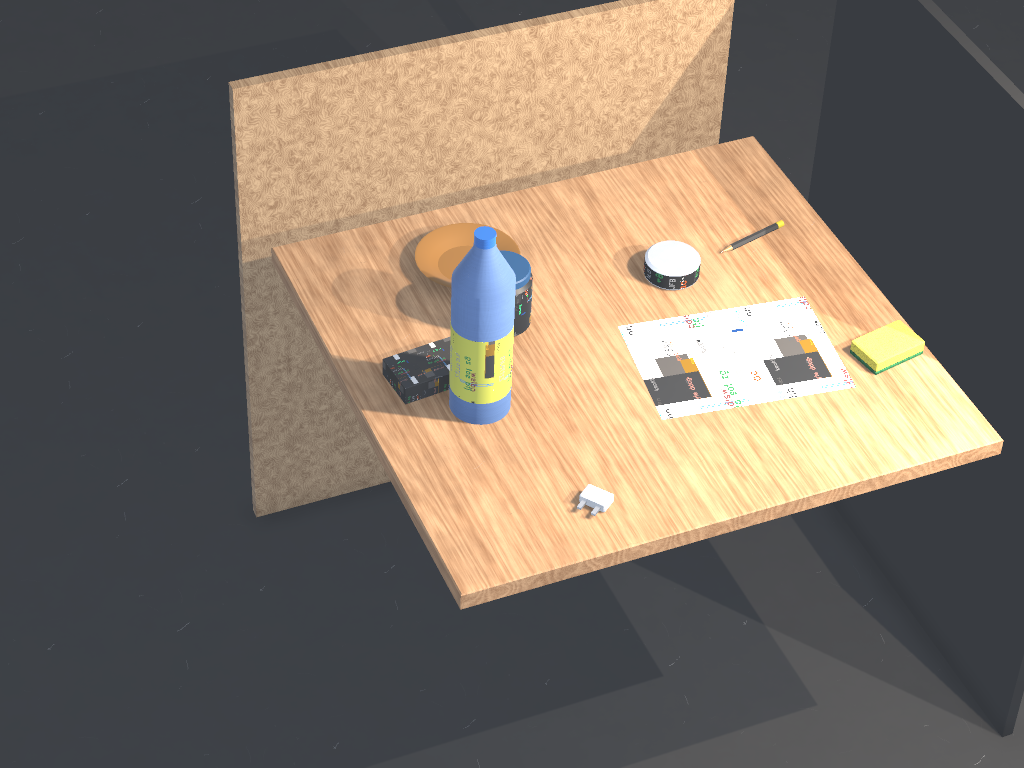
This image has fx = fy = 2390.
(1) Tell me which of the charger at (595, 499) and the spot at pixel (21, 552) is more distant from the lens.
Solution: spot at pixel (21, 552)
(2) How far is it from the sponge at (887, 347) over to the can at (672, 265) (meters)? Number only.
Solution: 0.35
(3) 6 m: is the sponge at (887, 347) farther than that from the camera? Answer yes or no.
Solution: no
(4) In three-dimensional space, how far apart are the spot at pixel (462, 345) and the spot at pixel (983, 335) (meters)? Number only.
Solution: 0.86
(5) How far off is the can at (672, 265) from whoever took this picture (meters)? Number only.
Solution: 3.61
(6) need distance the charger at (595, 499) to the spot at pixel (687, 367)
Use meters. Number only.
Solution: 0.33
